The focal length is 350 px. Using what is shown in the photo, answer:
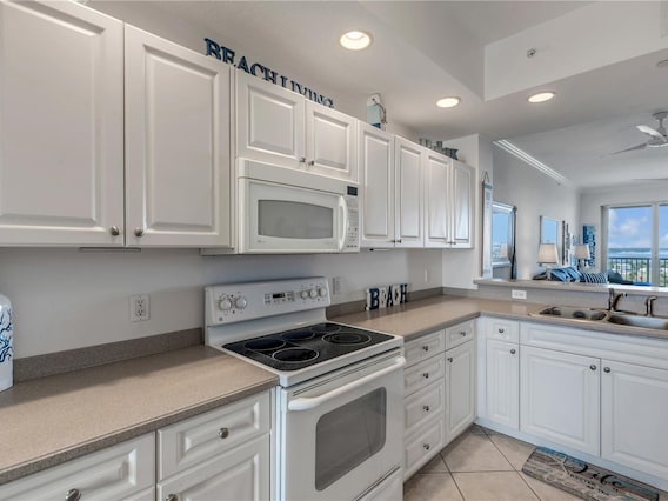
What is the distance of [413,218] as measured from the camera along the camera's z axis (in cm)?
250

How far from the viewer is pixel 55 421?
3.23 feet

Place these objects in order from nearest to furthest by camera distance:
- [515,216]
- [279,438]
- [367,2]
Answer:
[279,438], [367,2], [515,216]

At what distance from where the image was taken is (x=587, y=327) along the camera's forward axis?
6.78 ft

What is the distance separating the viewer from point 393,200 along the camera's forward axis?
2.33 meters

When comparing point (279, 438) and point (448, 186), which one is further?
point (448, 186)

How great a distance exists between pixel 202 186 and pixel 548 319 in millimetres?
2172

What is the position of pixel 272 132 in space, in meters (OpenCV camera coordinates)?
(-0.28, -0.54, 1.64)

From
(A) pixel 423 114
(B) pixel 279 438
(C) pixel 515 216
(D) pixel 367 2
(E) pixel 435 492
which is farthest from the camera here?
(C) pixel 515 216

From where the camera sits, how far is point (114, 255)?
4.85ft

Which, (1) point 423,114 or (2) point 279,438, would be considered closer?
(2) point 279,438

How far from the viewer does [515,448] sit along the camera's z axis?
2.36 metres

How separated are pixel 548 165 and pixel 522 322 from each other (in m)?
4.07

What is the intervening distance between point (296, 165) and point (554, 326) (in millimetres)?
1891

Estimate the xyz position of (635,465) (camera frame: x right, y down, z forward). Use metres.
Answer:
(1.72, 1.22, 1.94)

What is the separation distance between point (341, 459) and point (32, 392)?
113cm

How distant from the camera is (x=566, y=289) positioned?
104 inches

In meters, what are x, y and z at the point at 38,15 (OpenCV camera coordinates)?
(-0.86, -0.68, 1.07)

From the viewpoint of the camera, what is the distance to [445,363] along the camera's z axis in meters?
2.23

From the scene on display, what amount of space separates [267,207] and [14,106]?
838 mm

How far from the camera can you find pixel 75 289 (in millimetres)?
1390

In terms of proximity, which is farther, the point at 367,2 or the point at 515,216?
the point at 515,216

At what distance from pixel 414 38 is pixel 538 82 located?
96 centimetres
